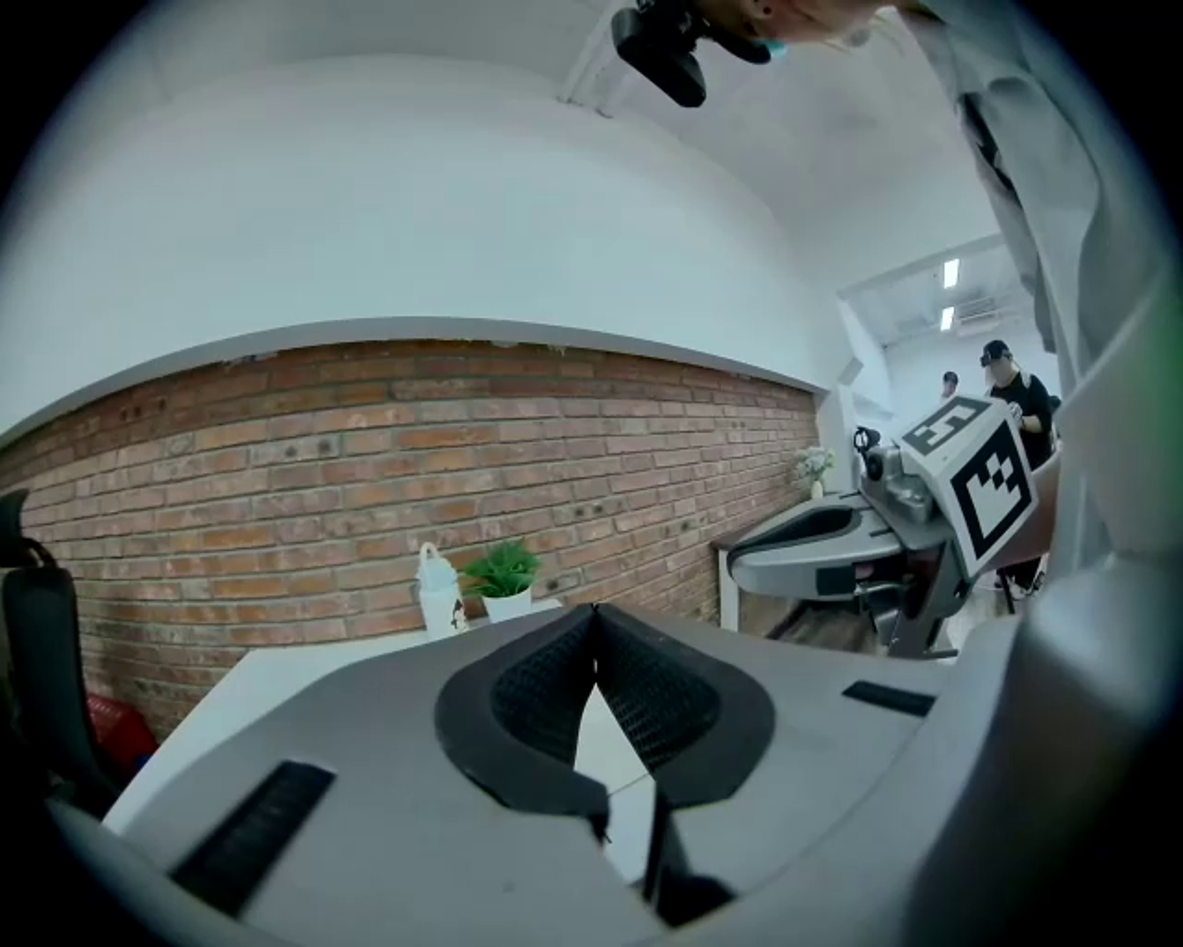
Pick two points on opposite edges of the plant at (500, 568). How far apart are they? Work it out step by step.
Physical size: about 10.2 cm
Edge pixels: (490, 552), (516, 593)
Apparent size = sqrt((516 - 490)^2 + (593 - 552)^2) = 49 px
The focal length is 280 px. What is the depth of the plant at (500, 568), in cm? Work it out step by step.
Distance = focal length * physical size / apparent size = 280 * 10.2 / 49 = 58.3 cm
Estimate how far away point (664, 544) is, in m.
0.917
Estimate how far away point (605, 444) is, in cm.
83.6
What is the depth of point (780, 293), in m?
1.340
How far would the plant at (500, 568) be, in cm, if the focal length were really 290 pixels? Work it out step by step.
Distance = focal length * physical size / apparent size = 290 * 10.2 / 49 = 60.4 cm
